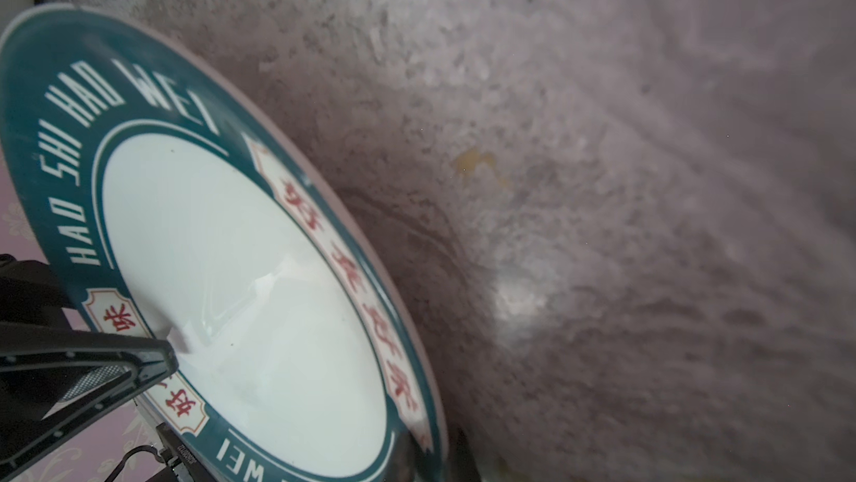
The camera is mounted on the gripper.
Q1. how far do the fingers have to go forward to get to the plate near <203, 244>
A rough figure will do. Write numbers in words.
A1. Four centimetres

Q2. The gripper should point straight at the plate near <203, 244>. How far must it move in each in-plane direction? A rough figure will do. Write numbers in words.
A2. Left by seven centimetres, up by four centimetres

